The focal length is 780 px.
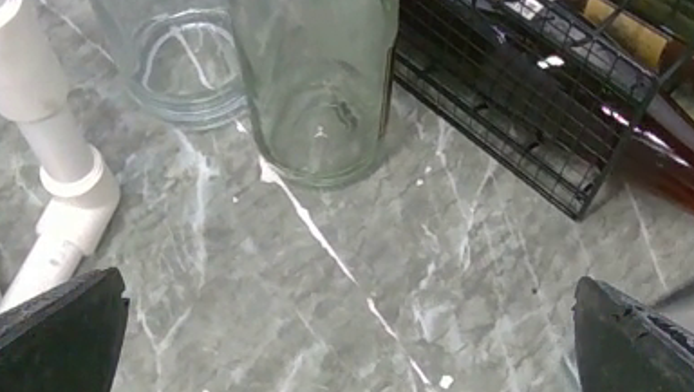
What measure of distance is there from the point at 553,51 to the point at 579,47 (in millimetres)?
15

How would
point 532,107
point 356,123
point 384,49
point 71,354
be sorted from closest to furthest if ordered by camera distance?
point 71,354
point 384,49
point 356,123
point 532,107

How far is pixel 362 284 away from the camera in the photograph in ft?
1.460

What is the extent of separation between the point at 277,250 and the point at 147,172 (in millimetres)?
95

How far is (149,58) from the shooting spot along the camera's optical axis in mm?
443

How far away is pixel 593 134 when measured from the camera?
0.429 m

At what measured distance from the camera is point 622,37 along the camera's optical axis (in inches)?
18.42

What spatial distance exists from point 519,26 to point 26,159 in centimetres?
30.4

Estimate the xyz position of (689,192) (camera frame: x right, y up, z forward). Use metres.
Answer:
(0.187, 0.002, 0.418)

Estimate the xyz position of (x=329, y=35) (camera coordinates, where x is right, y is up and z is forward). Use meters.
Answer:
(-0.007, 0.074, 0.359)

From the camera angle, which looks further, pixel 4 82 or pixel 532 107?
pixel 532 107

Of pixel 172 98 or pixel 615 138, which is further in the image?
pixel 172 98

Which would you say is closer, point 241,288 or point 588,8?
point 241,288

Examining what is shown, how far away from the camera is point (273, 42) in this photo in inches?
14.28

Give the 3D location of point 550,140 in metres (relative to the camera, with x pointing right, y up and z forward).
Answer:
(0.121, 0.033, 0.459)

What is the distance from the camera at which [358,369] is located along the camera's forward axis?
0.422m

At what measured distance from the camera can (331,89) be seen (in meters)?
0.389

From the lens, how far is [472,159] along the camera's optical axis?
1.583ft

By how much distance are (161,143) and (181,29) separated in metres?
0.088

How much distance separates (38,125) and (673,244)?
35.4cm

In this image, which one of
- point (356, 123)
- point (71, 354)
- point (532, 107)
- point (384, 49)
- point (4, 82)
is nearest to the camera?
point (71, 354)

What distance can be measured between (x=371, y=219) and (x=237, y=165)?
89 mm

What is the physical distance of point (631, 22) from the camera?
1.510 feet
